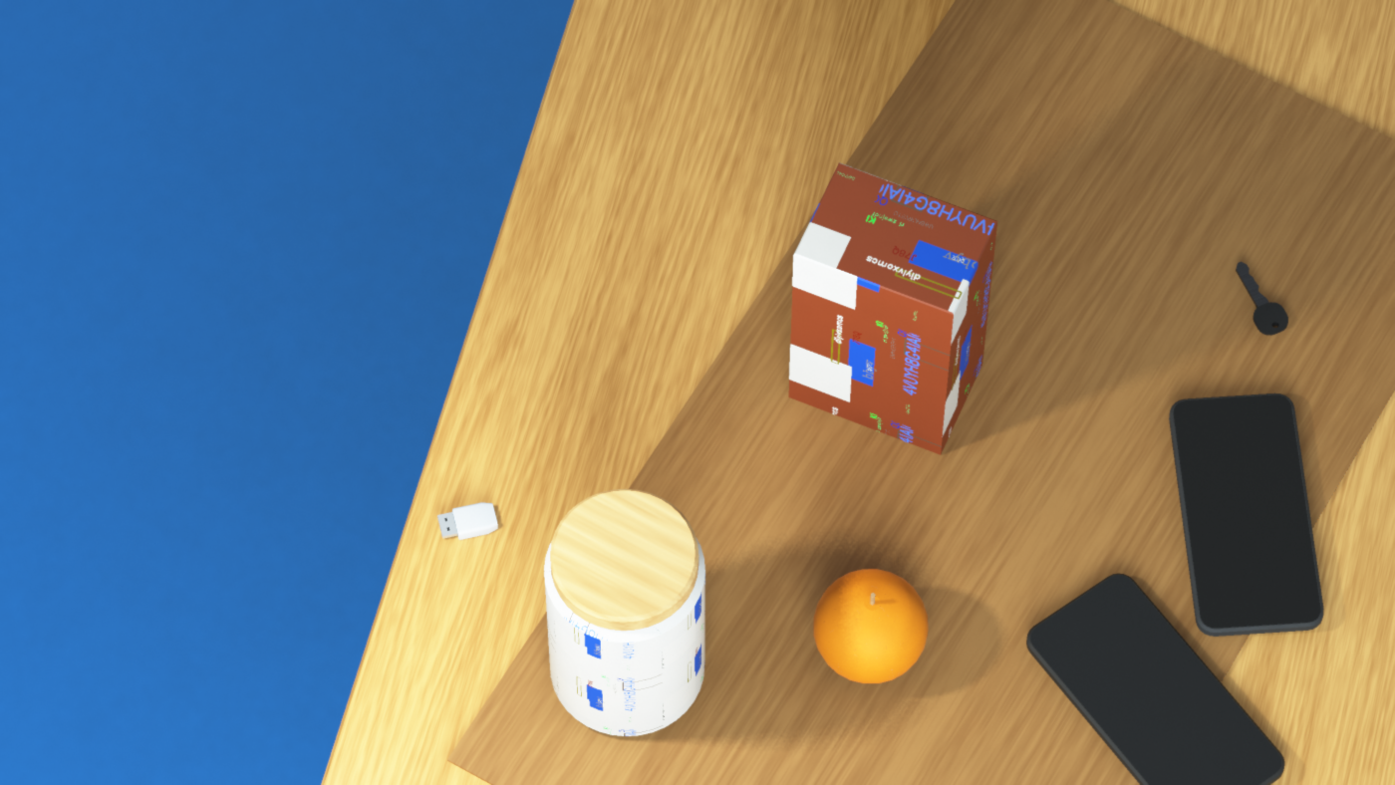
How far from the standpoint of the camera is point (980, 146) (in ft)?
9.807

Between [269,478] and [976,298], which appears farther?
[269,478]

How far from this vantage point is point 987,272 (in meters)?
2.808

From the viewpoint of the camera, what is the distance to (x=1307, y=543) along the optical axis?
9.366 ft

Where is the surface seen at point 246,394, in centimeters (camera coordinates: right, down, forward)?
(-33.8, 0.2, 377.2)

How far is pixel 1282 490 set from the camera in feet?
9.418

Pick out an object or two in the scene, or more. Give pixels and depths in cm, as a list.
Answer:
- plug [468,521]: 286.2 cm
- jar [626,613]: 268.0 cm

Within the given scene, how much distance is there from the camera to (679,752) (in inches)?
110.29

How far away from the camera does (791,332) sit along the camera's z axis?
9.315 feet

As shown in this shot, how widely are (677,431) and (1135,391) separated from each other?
26.7 centimetres

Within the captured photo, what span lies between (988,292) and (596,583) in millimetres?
309

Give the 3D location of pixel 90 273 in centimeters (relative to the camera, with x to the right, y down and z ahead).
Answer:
(-46.2, -9.1, 382.2)

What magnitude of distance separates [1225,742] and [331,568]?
107.0 centimetres

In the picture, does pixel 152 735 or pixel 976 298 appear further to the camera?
pixel 152 735

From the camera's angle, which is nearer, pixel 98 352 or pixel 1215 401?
pixel 1215 401

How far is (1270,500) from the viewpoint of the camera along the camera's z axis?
286.8cm

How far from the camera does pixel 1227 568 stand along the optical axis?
2847 mm

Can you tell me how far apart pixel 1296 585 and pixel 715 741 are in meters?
0.342
